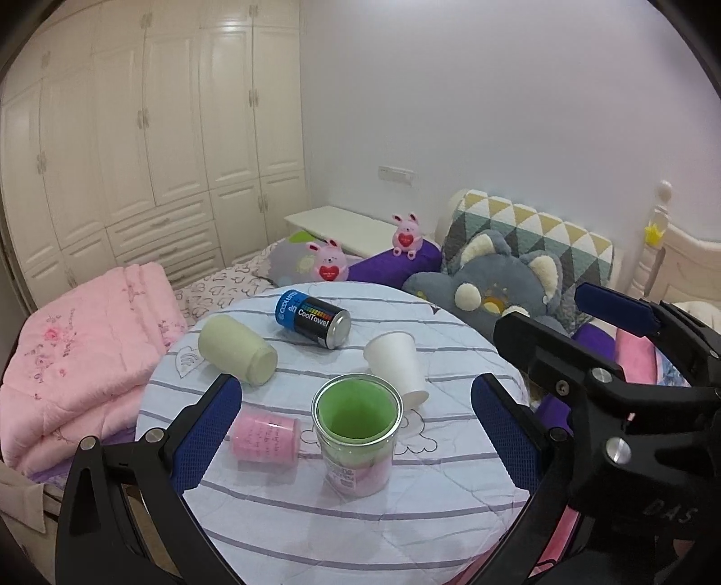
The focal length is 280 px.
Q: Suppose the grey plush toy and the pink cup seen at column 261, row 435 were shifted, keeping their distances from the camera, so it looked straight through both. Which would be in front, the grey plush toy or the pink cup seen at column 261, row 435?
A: The pink cup
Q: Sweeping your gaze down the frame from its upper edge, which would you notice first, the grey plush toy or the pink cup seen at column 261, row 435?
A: The grey plush toy
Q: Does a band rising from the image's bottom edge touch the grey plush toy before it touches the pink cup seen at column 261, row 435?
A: No
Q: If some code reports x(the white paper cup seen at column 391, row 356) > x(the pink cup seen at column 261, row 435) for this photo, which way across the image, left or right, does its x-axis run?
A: Right
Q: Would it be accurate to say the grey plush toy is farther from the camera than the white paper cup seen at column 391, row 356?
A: Yes
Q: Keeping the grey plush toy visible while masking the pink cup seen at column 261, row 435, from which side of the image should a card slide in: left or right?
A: Left
